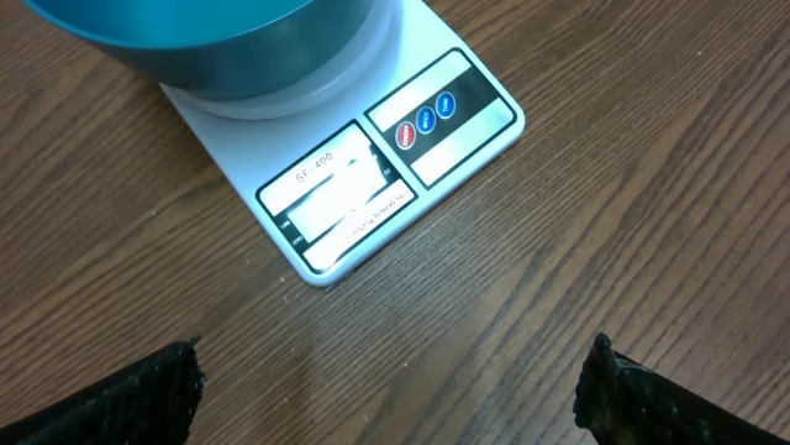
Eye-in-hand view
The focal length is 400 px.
Q1. For alignment with the white scale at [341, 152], how should the TCP move across and up or down in its own frame?
A1. 2.9 cm left, then 1.2 cm up

Q2. How would you describe where the blue bowl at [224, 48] is, relative to the fingers, on all three gripper axes?
A2. 6.2 cm left, then 6.6 cm up, then 8.6 cm forward

Q3. In gripper-forward terms, how far away is the white scale from the tips?
A3. 13.9 cm

